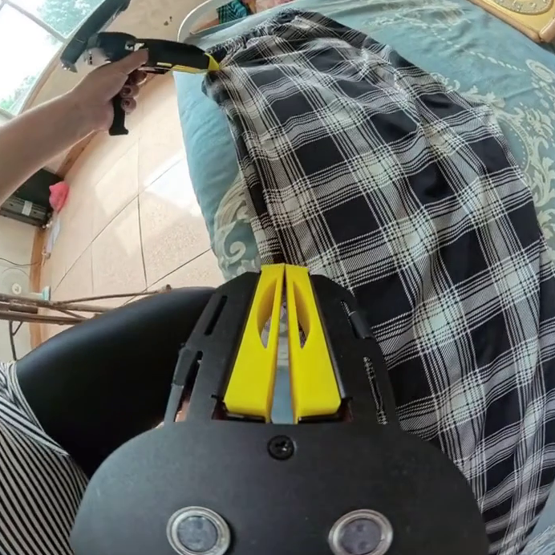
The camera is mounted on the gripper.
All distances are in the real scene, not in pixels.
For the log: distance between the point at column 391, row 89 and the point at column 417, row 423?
Best guess: 33.6 centimeters.
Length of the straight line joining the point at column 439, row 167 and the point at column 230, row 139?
22.1 centimeters
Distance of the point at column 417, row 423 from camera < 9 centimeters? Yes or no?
no
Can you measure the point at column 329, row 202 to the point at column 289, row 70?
Approximately 22.1 centimeters.
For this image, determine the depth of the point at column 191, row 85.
Looks like 28.9 centimeters.
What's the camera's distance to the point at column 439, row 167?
It's about 15.9 centimeters away.
